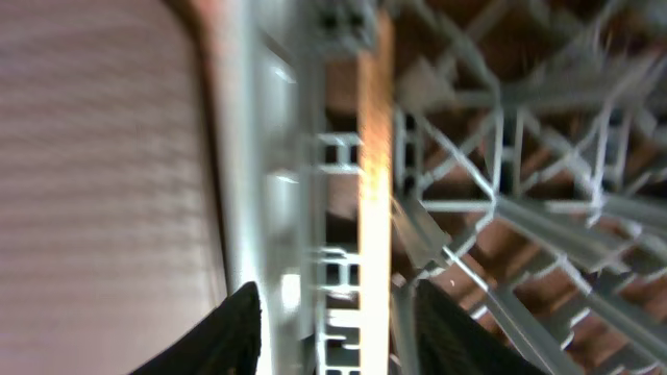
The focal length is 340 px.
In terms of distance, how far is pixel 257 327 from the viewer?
9.1 centimetres

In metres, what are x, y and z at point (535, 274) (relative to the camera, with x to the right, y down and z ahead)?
(0.106, 0.046, 0.174)

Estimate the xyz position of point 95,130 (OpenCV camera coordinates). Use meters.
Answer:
(-0.143, -0.034, 0.204)

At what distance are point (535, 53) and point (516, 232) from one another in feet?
0.316

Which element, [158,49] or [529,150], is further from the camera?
[158,49]

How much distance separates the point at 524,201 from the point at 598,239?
0.056 meters

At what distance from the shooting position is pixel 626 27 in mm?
166

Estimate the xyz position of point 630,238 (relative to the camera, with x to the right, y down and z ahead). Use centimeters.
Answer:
(16.3, 2.8, 18.2)

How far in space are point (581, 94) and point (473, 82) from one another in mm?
49

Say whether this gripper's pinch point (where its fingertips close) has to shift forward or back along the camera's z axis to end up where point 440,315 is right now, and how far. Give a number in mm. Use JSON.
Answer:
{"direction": "back", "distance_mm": 22}

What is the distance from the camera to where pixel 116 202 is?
0.211 meters

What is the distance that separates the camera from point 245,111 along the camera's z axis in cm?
19.4

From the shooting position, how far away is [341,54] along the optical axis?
0.582 ft

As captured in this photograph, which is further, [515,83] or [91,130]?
[91,130]

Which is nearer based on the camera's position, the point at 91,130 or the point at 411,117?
the point at 411,117

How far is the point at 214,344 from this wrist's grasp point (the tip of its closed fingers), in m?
0.040

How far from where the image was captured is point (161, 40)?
0.192 metres

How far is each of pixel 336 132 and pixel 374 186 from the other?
39mm

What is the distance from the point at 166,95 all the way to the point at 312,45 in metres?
0.095

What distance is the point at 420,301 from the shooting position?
0.088 m

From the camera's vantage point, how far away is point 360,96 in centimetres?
18.4

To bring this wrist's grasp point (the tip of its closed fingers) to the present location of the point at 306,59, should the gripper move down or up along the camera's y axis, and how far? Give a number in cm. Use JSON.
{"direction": "up", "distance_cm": 9.2}

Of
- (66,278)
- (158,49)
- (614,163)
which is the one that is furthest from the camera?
(66,278)

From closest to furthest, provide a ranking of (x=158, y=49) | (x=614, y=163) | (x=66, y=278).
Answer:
1. (x=614, y=163)
2. (x=158, y=49)
3. (x=66, y=278)

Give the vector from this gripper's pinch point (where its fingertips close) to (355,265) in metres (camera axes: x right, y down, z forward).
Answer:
(0.015, 0.010, 0.097)

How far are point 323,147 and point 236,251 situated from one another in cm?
8.7

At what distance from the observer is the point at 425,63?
0.179 metres
